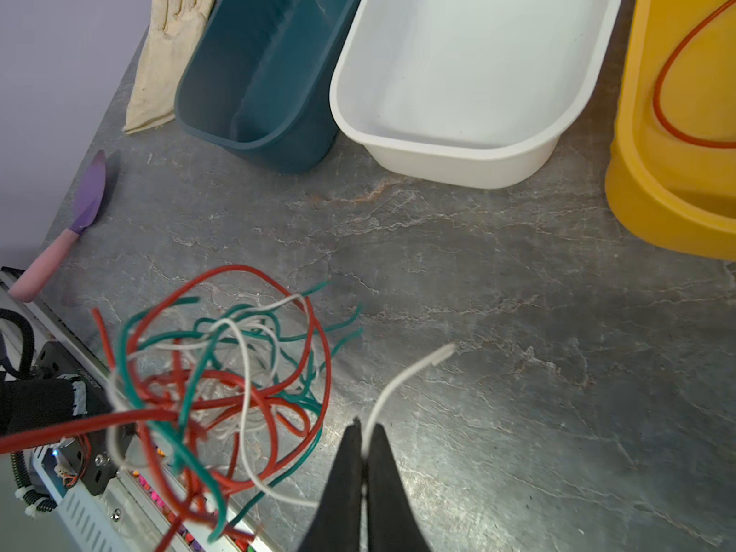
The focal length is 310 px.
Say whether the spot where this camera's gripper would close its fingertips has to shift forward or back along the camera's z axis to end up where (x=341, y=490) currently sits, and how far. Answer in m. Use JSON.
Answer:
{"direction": "back", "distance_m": 0.030}

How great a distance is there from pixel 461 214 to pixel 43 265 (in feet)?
1.72

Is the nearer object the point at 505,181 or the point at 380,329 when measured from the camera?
the point at 505,181

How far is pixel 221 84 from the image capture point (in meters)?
0.32

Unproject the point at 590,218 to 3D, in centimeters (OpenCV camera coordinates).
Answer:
(14.5, -3.6, 20.4)

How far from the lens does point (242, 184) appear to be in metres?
0.33

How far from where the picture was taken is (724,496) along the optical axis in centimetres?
16.1

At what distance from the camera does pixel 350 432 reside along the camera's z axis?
0.276 ft

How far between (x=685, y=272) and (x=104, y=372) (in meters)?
0.52

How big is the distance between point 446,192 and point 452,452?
0.569ft

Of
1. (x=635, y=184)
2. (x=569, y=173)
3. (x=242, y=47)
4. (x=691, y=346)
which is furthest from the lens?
(x=242, y=47)

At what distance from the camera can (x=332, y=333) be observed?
25.4 centimetres

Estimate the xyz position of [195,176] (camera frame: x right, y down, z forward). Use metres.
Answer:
(-0.205, -0.111, 0.359)

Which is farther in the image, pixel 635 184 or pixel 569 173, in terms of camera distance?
pixel 569 173

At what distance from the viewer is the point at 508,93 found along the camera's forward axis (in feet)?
0.78

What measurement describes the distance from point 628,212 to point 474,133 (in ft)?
0.38

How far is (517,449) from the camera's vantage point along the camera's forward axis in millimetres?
195

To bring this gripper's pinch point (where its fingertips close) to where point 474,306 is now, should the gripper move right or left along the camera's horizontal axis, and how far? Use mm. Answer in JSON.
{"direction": "right", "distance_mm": 77}

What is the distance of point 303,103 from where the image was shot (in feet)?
0.74

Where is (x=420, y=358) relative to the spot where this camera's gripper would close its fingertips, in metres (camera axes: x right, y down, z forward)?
(0.040, 0.008, 0.130)

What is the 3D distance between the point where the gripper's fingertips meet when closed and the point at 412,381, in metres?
0.14

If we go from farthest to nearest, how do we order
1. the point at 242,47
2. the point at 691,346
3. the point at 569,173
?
the point at 242,47 → the point at 569,173 → the point at 691,346

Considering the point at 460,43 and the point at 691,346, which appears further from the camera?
the point at 460,43

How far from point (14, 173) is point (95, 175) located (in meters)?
0.14

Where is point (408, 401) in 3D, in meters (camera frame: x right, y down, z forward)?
(0.029, 0.082, 0.222)

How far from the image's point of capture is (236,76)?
0.33 metres

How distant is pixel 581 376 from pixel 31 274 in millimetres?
602
